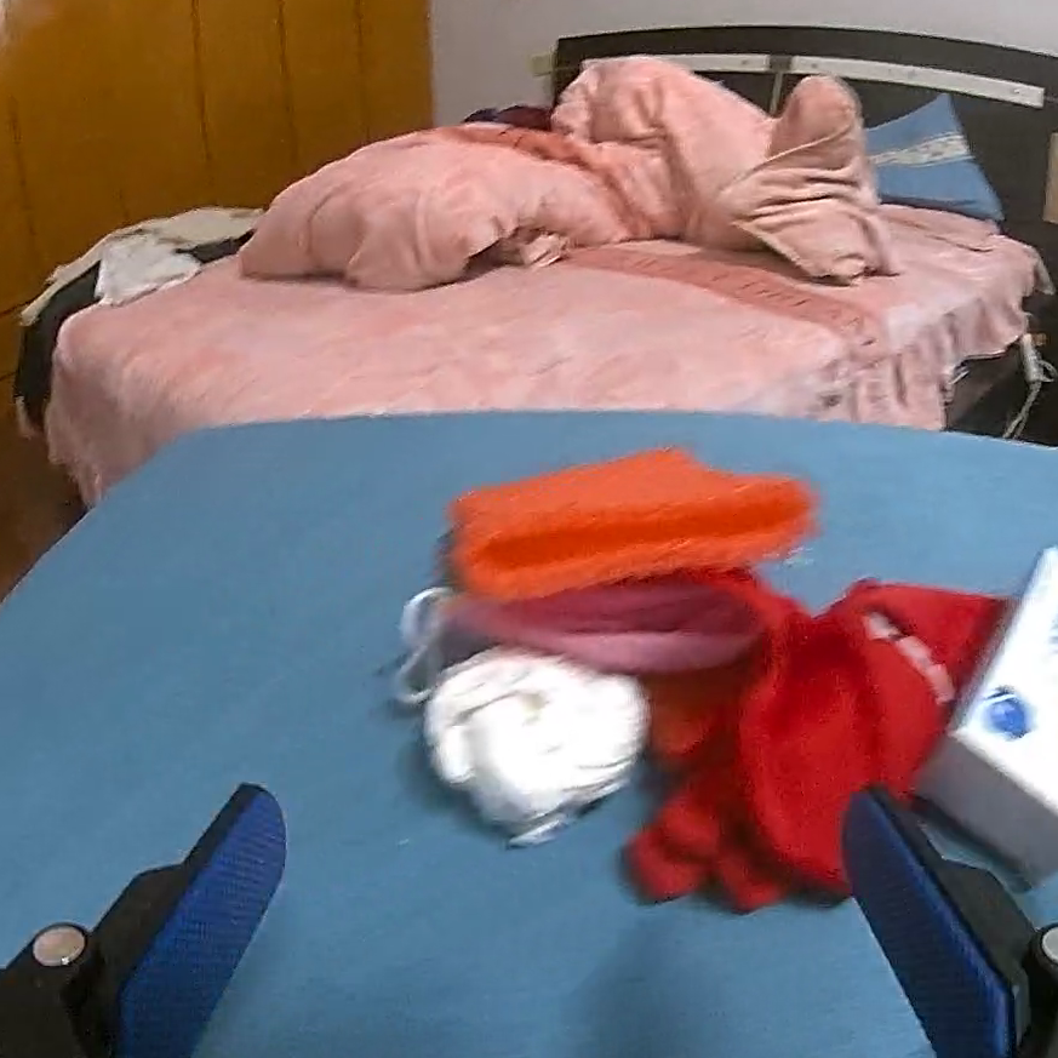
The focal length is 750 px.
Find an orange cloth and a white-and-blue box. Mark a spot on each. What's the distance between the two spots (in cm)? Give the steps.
Orange cloth: at (633, 525), depth: about 18.5 cm
White-and-blue box: at (1051, 713), depth: about 18.0 cm
Difference in the image plane: about 13.3 cm
Depth difference = 18.5 - 18.0 = 0.5 cm
Straight-line distance = sqrt(difference in the image plane^2 + depth difference^2) = sqrt(13.3^2 + 0.5^2) = 13.3 cm
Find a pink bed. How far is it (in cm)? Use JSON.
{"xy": [560, 337], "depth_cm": 71.7}
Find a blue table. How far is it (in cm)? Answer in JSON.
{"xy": [267, 579], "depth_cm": 31.0}
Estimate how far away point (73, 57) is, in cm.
171.7
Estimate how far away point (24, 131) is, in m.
1.742
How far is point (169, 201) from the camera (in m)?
2.340
